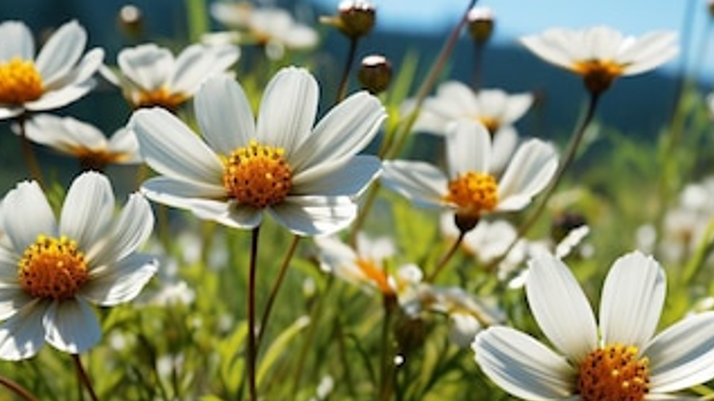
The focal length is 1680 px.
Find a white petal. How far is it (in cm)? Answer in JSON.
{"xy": [561, 307], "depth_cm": 33.4}
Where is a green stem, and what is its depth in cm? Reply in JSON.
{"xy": [429, 84], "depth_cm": 38.6}
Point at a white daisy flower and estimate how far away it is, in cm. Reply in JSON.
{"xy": [616, 379], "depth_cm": 33.0}
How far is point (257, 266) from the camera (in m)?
0.468
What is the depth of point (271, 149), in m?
0.338
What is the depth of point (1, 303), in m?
0.332
